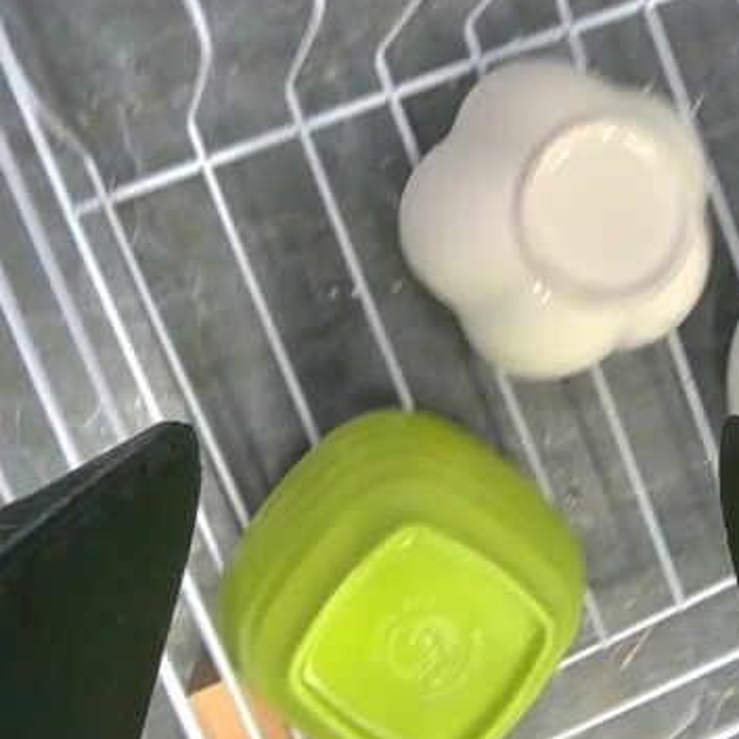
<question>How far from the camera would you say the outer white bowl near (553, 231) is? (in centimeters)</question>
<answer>24.6 cm</answer>
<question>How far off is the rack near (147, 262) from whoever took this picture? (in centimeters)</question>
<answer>29.1 cm</answer>
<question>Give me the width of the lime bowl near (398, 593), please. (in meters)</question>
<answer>0.092 m</answer>
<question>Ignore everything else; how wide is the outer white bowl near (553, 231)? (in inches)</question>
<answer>3.4 in</answer>
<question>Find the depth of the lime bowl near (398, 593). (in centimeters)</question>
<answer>23.7 cm</answer>
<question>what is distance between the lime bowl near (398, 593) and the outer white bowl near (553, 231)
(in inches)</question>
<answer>4.1 in</answer>
